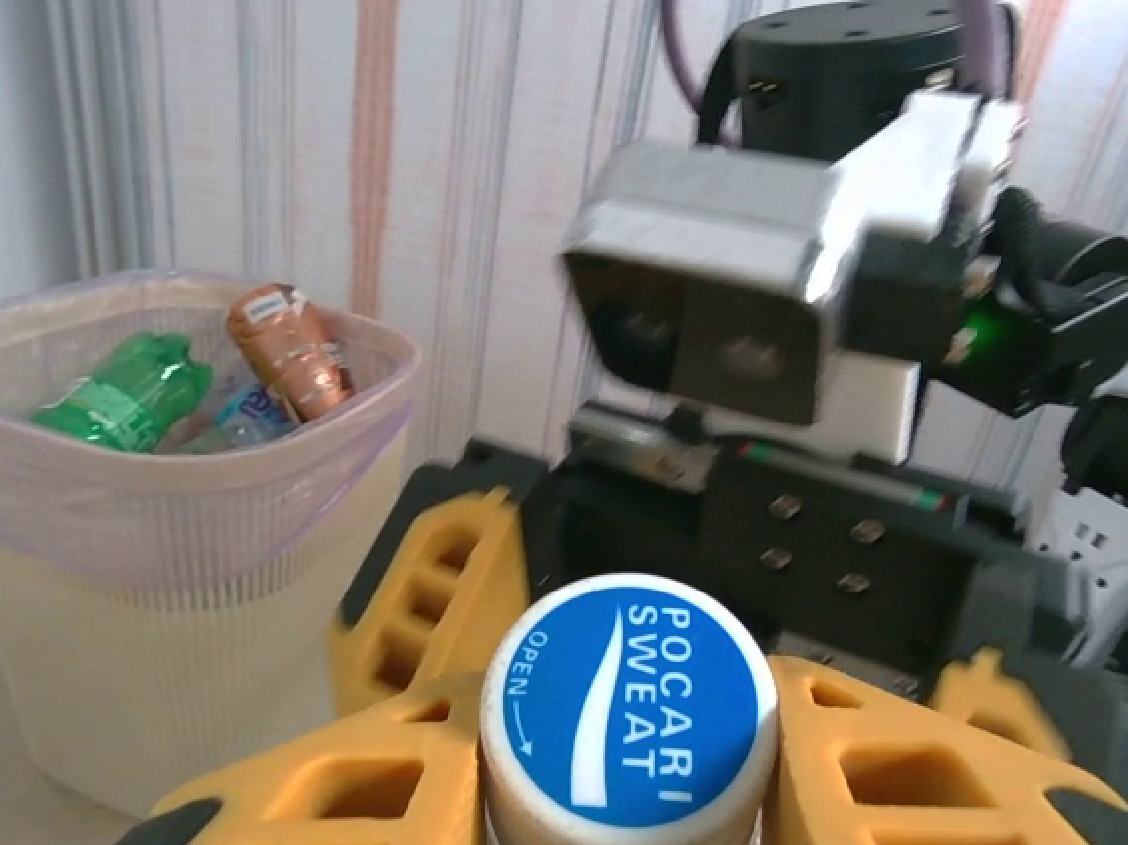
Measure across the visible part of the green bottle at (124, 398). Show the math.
Physical span ≈ 6.3 cm
Edges: (98, 366), (158, 440)
Span in pixels = √((158 − 98)² + (440 − 366)²) = 95 px
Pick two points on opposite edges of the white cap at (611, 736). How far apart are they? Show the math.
Physical span ≈ 2.8 cm
Edges: (482, 736), (776, 736)
Span in pixels = 776 − 482 = 294 px
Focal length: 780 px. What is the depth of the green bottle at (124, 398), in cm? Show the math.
Distance from the camera = focal length × physical span ÷ span in pixels = 780 × 6.3 ÷ 95 = 51.7 cm
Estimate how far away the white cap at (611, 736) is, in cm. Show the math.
Distance from the camera = focal length × physical span ÷ span in pixels = 780 × 2.8 ÷ 294 = 7.4 cm
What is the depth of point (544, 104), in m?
0.658
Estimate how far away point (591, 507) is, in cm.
17.6
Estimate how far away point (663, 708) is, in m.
0.074
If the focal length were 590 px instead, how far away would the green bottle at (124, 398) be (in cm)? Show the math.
Distance from the camera = focal length × physical span ÷ span in pixels = 590 × 6.3 ÷ 95 = 39.1 cm
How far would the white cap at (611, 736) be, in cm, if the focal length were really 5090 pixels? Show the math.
Distance from the camera = focal length × physical span ÷ span in pixels = 5090 × 2.8 ÷ 294 = 48.5 cm
